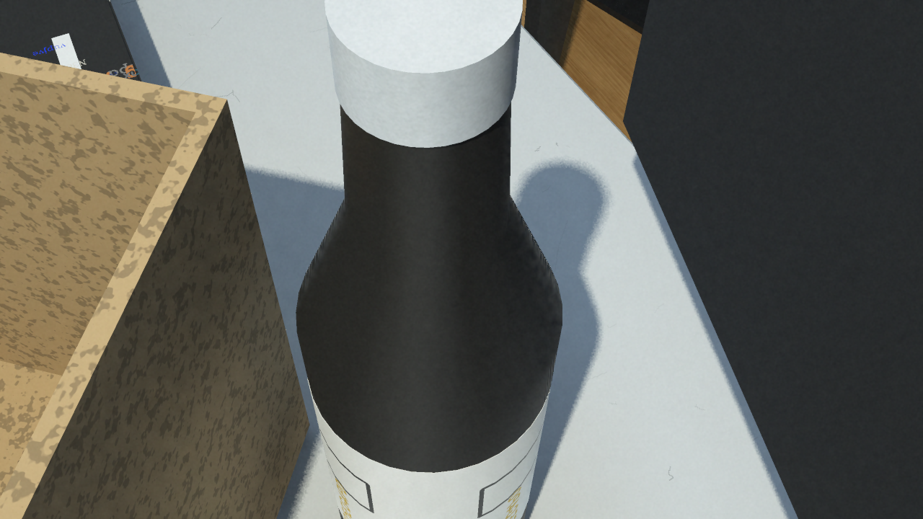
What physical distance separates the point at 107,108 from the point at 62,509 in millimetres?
88

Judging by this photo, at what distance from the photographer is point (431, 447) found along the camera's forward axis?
0.23 metres

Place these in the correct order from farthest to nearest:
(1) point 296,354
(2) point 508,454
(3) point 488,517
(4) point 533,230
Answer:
(4) point 533,230 > (1) point 296,354 > (3) point 488,517 > (2) point 508,454

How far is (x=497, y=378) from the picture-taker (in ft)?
0.72

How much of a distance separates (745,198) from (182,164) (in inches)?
5.25

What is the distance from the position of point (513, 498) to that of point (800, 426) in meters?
0.08

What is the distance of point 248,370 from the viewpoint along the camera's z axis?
285 millimetres

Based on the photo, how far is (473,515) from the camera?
0.27 meters

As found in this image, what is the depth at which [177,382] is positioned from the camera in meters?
0.23

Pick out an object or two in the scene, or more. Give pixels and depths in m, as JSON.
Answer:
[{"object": "bottle", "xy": [428, 271], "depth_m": 0.196}]

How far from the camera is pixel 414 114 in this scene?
0.16 meters

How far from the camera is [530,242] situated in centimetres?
21.9

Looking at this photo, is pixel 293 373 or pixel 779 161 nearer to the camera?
pixel 779 161

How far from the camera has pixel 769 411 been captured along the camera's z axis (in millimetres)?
271

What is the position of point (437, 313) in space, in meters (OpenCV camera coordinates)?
(-0.005, 0.010, 0.203)

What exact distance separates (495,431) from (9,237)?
15.5cm

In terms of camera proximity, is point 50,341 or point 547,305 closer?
point 547,305

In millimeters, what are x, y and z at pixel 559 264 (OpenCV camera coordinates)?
(38, 2, 410)
